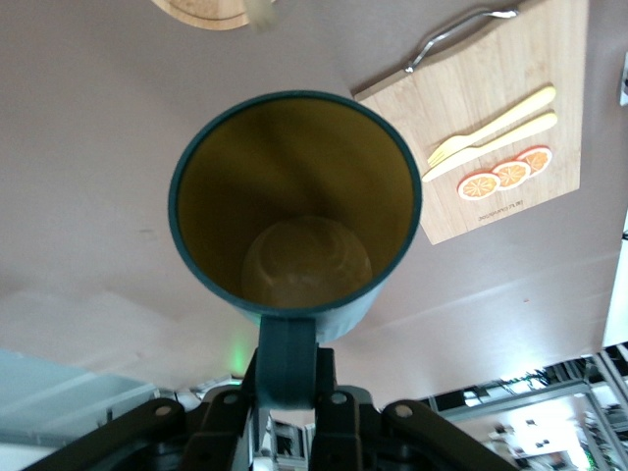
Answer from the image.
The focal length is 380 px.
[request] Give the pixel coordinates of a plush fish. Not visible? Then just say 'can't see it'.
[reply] can't see it
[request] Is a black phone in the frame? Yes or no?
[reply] No
